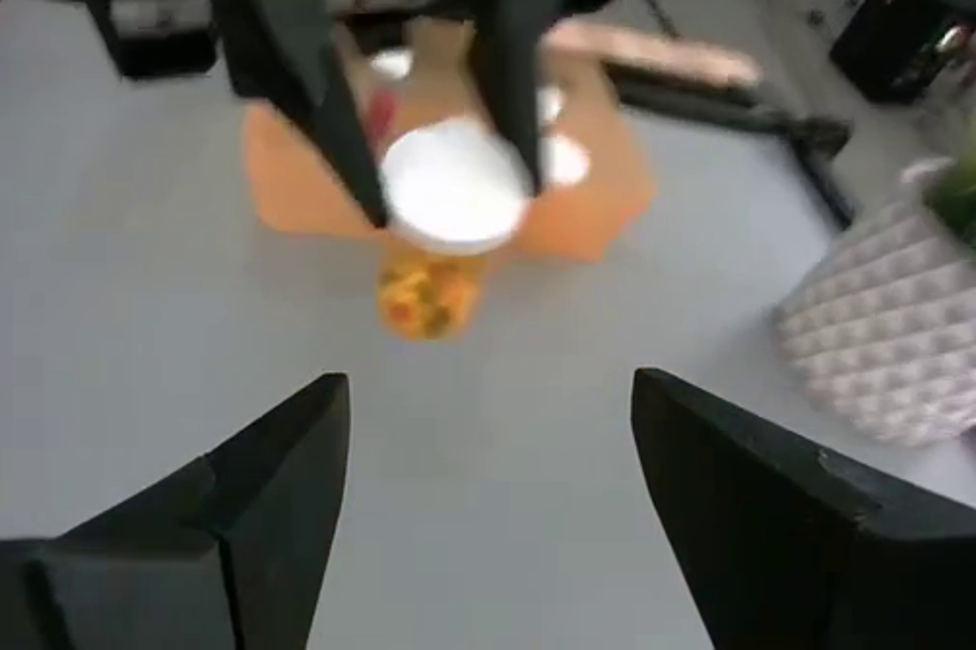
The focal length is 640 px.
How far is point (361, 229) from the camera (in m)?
0.391
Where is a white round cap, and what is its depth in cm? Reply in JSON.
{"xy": [455, 175], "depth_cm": 18.3}
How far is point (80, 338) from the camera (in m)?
0.306
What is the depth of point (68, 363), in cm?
29.6
